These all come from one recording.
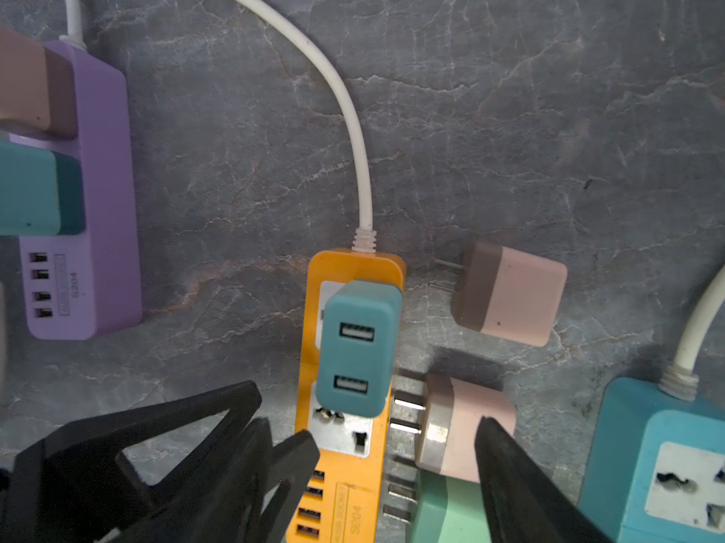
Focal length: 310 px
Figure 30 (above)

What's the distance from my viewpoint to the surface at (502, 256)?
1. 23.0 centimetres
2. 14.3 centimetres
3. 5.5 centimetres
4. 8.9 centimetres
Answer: 2. 14.3 centimetres
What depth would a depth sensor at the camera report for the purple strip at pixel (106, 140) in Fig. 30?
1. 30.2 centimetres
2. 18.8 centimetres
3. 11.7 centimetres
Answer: 2. 18.8 centimetres
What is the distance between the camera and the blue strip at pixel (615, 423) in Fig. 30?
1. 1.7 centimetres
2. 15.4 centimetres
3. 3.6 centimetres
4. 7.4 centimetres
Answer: 2. 15.4 centimetres
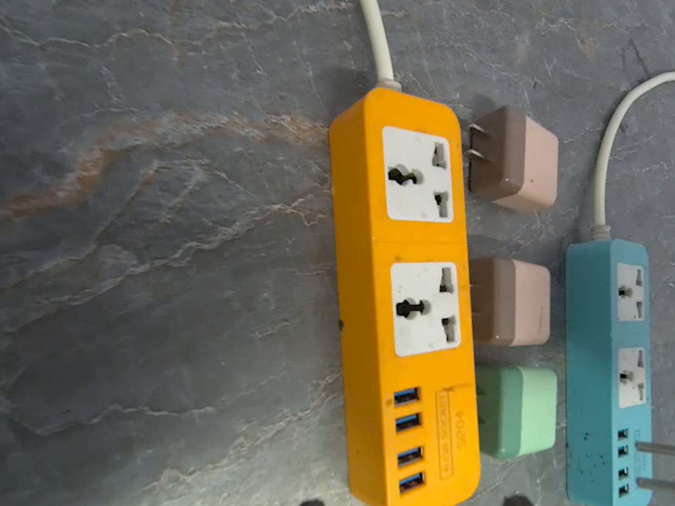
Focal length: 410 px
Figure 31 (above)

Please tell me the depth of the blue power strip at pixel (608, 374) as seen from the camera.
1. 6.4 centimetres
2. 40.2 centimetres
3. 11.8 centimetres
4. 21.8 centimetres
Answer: 4. 21.8 centimetres
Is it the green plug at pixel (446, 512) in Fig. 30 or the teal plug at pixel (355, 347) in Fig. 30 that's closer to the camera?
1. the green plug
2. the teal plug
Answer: 2. the teal plug
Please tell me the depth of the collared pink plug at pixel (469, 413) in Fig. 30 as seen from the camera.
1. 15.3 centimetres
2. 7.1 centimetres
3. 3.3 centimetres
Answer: 1. 15.3 centimetres
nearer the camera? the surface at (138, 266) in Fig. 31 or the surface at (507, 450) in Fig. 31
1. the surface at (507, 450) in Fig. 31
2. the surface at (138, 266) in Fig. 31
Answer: 2. the surface at (138, 266) in Fig. 31
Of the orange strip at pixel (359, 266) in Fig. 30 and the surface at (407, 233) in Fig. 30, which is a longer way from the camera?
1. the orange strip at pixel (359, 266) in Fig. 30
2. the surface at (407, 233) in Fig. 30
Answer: 2. the surface at (407, 233) in Fig. 30
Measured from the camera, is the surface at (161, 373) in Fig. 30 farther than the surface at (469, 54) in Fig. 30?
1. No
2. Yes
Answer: 2. Yes
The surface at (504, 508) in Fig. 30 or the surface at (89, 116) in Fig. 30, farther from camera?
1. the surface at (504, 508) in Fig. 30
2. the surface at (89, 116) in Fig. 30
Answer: 2. the surface at (89, 116) in Fig. 30
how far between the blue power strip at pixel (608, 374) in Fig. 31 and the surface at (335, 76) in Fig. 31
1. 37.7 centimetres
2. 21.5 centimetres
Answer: 2. 21.5 centimetres
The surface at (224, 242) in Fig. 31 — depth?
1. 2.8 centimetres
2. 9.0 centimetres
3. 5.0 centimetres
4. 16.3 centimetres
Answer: 4. 16.3 centimetres
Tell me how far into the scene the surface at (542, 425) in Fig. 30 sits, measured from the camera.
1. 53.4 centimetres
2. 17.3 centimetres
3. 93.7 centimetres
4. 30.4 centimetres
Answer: 2. 17.3 centimetres
